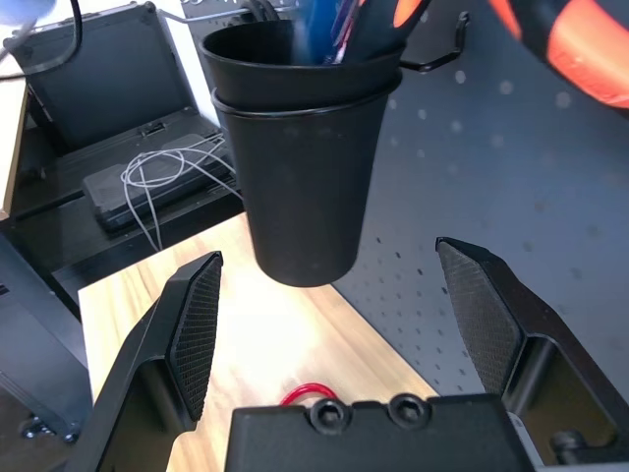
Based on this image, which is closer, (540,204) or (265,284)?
(540,204)

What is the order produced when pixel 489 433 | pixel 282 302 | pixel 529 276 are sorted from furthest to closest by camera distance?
1. pixel 282 302
2. pixel 529 276
3. pixel 489 433

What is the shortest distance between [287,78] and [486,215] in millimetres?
144

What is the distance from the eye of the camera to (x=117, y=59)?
109.8 centimetres

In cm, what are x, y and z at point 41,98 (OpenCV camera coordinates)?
(-73.1, -37.4, 104.7)

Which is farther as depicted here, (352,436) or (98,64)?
(98,64)

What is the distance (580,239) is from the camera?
0.173 metres

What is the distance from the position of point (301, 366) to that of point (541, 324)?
1.082 ft

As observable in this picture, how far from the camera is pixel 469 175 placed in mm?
212

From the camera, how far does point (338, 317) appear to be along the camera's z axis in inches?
16.86

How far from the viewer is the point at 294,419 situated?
0.212ft

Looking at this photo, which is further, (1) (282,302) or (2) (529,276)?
(1) (282,302)

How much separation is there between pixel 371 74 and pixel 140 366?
0.371ft

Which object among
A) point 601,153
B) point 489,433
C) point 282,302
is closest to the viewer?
point 489,433

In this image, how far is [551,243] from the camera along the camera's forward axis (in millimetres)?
186

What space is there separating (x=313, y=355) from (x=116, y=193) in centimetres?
59.4

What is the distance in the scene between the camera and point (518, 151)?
180 mm

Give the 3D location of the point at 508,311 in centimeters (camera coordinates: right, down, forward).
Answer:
(4.6, 1.7, 8.8)

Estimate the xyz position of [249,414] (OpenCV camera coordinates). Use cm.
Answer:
(-1.0, 3.1, 6.6)

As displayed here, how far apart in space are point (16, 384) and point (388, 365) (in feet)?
2.525

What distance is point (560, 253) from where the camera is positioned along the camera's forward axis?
0.605 ft

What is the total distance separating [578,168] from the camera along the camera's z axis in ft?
0.525

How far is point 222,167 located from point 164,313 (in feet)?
2.437
